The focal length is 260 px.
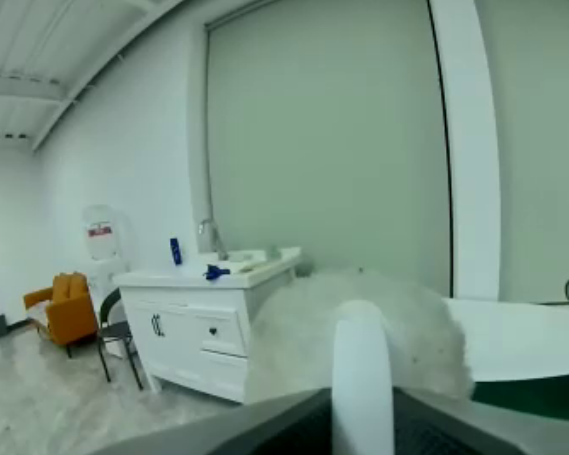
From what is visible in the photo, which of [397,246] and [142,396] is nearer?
[397,246]

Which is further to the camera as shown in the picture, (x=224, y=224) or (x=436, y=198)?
(x=224, y=224)

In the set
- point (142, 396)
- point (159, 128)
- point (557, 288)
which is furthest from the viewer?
point (159, 128)

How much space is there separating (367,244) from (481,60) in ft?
3.560

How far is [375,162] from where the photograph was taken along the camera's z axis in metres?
1.273

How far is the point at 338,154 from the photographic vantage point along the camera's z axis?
4.496ft

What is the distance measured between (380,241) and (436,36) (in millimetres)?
1097

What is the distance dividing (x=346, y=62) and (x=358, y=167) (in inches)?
24.09

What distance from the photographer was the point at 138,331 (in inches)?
55.59

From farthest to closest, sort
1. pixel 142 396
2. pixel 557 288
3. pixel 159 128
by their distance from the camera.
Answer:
pixel 159 128 → pixel 142 396 → pixel 557 288

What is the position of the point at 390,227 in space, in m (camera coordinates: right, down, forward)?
(0.547, -0.008, 1.257)

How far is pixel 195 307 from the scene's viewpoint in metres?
1.122

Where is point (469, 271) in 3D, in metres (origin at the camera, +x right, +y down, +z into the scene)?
(0.831, 0.189, 0.955)

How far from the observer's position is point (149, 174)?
1.949 m

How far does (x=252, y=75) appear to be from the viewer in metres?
1.612

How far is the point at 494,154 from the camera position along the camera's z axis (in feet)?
2.846

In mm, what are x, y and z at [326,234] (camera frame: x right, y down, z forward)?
(232, 37, 1443)

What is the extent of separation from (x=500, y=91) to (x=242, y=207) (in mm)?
1614

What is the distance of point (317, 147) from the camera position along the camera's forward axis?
142.7cm

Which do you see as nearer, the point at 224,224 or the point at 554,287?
the point at 554,287

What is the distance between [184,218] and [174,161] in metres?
0.400

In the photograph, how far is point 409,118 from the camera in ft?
3.829

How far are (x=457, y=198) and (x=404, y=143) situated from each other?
40.2cm
